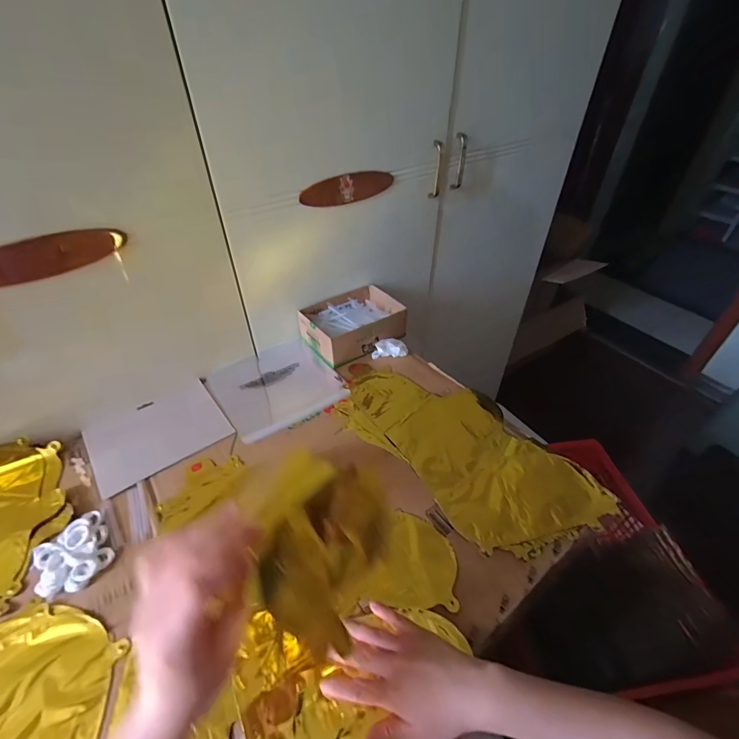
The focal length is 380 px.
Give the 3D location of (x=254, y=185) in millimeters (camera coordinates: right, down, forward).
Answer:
(-198, -318, 665)

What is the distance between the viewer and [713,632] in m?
0.647

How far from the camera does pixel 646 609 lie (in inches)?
26.74

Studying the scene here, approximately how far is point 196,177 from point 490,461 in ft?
2.209

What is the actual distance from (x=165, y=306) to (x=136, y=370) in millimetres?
116

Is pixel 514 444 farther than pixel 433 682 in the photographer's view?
Yes

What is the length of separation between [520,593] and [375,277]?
0.636 meters

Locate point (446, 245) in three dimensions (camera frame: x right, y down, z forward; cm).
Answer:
(27.3, -43.8, 135.7)

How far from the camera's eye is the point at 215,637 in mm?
229

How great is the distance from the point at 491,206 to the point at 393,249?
58.9 centimetres

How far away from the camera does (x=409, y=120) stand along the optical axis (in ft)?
2.227

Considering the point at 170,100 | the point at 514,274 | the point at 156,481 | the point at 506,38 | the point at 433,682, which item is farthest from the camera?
the point at 514,274

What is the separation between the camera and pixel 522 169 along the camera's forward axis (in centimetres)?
112.6

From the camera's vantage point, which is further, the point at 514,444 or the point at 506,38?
the point at 506,38

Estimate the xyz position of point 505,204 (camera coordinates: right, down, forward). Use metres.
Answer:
(0.430, -0.523, 1.214)

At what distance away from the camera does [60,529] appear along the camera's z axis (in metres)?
0.493

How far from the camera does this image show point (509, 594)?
445 mm

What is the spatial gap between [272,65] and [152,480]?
25.30 inches

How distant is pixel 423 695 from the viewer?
35.0 centimetres

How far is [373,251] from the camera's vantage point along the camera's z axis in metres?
0.819

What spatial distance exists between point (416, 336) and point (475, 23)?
3.105ft

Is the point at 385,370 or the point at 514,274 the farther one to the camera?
the point at 514,274

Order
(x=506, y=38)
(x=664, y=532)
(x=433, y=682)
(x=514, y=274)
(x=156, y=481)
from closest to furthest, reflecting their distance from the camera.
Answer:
(x=433, y=682) → (x=156, y=481) → (x=664, y=532) → (x=506, y=38) → (x=514, y=274)
